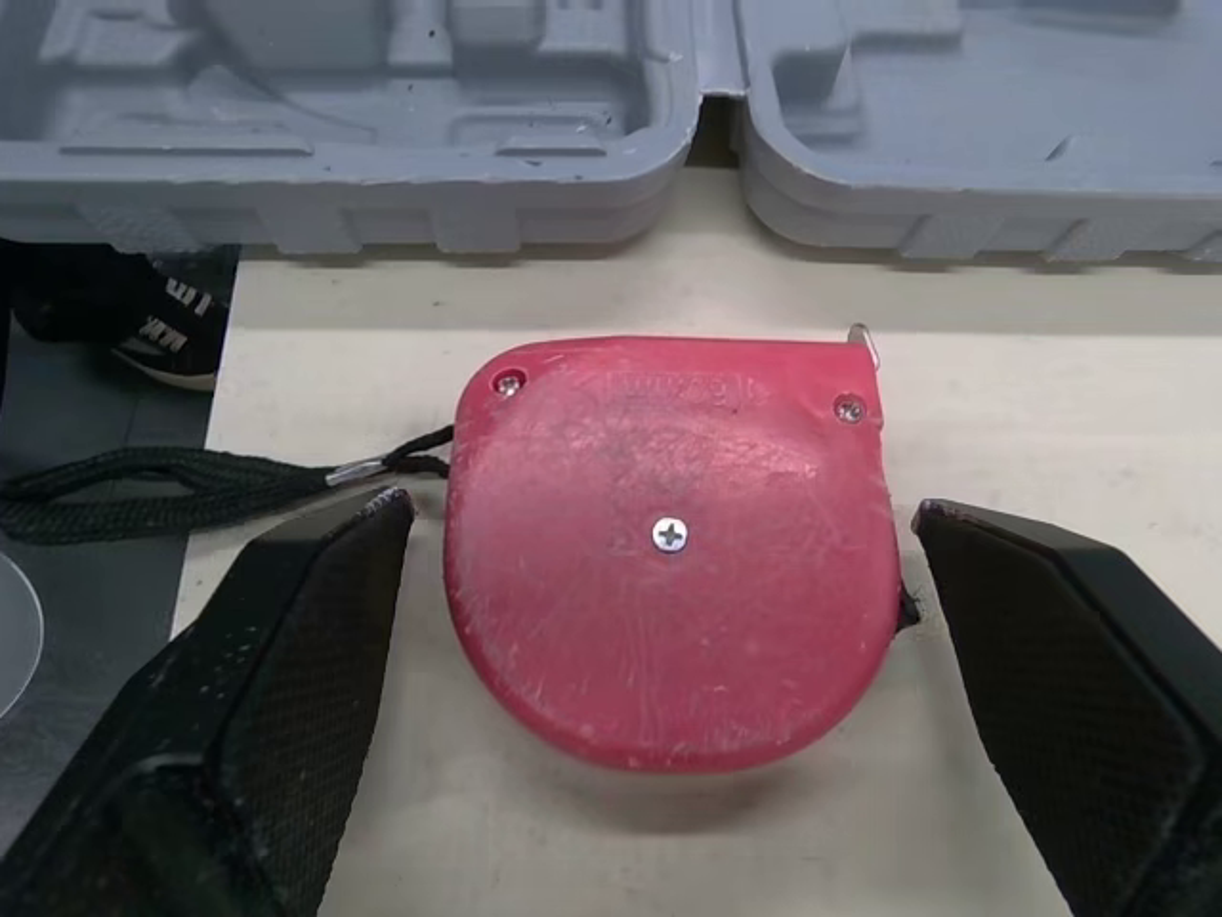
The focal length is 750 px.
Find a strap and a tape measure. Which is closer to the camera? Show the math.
Strap: pixel (170, 495), depth ≈ 11.2 cm
Tape measure: pixel (671, 547), depth ≈ 8.5 cm
Depths: 8.5 < 11.2
Closer to the camera: tape measure
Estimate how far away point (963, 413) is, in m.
0.116
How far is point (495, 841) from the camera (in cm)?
9.2
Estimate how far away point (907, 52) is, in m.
0.131
